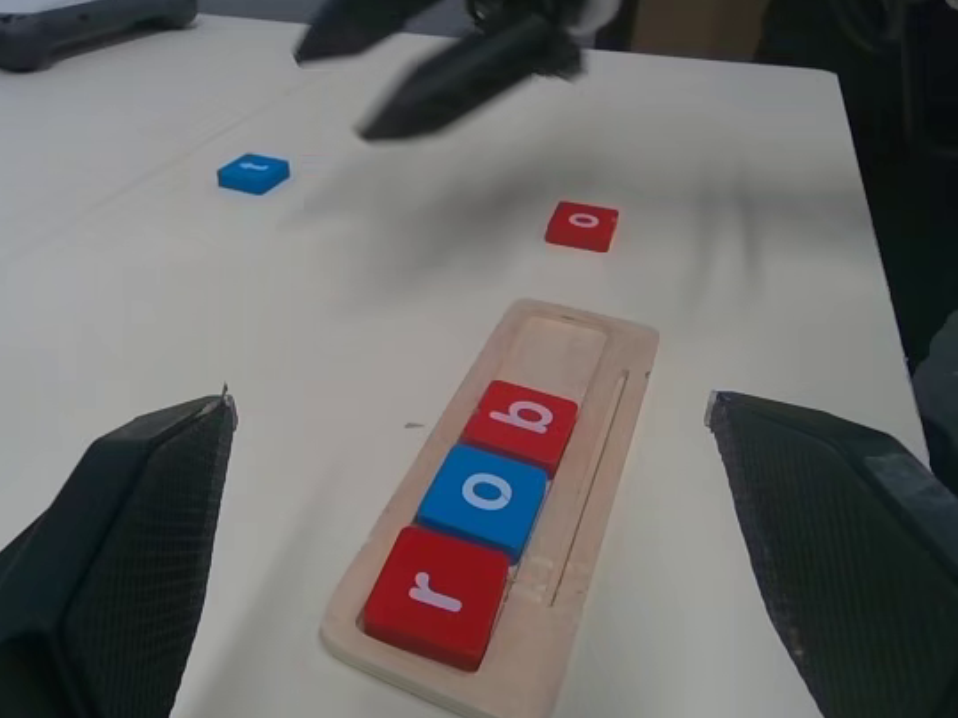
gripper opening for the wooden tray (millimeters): 59
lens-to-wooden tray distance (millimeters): 257
